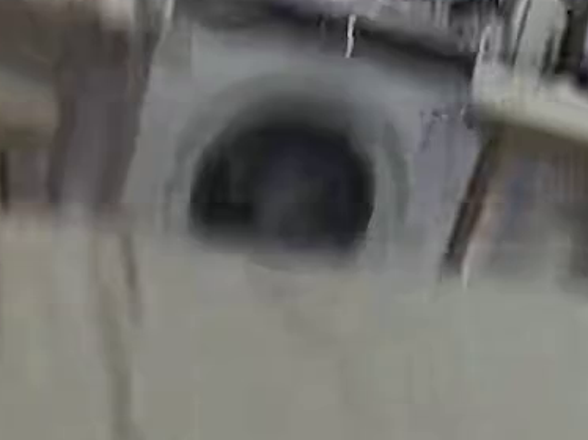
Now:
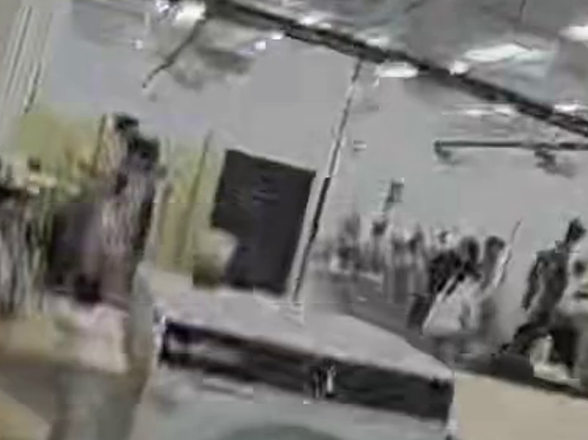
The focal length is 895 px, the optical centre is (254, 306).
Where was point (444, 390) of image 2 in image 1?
[465, 62]
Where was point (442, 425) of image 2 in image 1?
[464, 92]
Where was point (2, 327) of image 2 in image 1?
out of view
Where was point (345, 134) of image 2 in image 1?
out of view
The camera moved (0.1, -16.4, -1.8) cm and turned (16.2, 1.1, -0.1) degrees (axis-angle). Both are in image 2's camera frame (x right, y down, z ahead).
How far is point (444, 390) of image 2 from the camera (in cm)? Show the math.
In image 1: (465, 62)
Lens distortion: too large to triangulate
Depth ~ 167.5 cm
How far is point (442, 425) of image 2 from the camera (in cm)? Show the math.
In image 1: (464, 92)
Lens distortion: too large to triangulate
Depth ~ 167.8 cm
